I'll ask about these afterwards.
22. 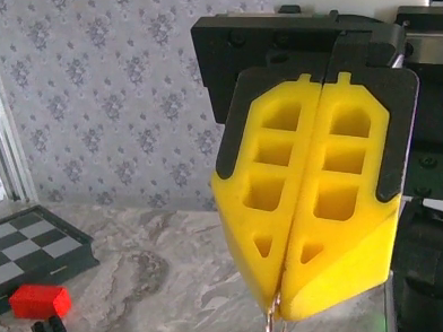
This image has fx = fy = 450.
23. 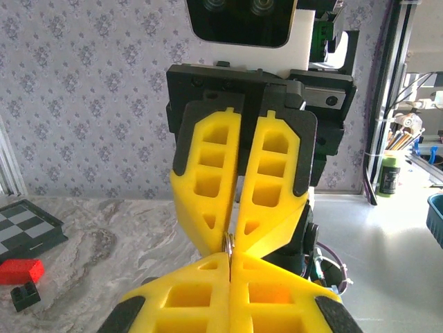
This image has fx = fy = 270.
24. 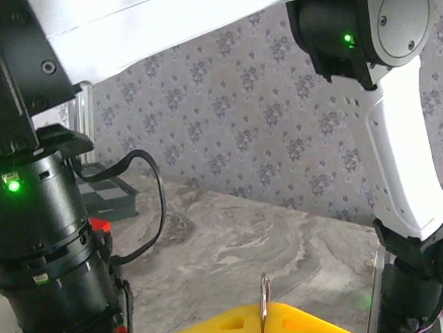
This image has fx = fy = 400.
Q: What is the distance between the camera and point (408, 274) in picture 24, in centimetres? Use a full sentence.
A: The estimated depth of point (408, 274) in picture 24 from the camera is 42.7 centimeters.
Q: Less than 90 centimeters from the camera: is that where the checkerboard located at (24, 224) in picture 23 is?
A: Yes
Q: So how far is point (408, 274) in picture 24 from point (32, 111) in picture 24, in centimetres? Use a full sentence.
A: Point (408, 274) in picture 24 and point (32, 111) in picture 24 are 40.7 centimeters apart.
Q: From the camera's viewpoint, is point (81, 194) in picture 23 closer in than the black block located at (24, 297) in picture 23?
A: No
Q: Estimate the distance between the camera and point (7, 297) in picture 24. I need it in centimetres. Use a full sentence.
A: The distance from the camera to point (7, 297) in picture 24 comes out to 22.8 centimeters.
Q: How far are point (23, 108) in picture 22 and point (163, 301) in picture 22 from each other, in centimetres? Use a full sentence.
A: Going straight from point (23, 108) in picture 22 to point (163, 301) in picture 22 covers 54.5 centimeters.
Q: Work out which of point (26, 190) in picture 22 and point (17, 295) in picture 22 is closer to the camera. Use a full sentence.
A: Between point (26, 190) in picture 22 and point (17, 295) in picture 22, the one more in the foreground is point (17, 295) in picture 22.
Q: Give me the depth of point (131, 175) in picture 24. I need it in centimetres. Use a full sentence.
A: Looking through the camera, point (131, 175) in picture 24 is about 87.0 centimeters away.
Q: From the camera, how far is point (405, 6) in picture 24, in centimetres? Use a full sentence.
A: Point (405, 6) in picture 24 sits 26.1 centimeters from the camera.
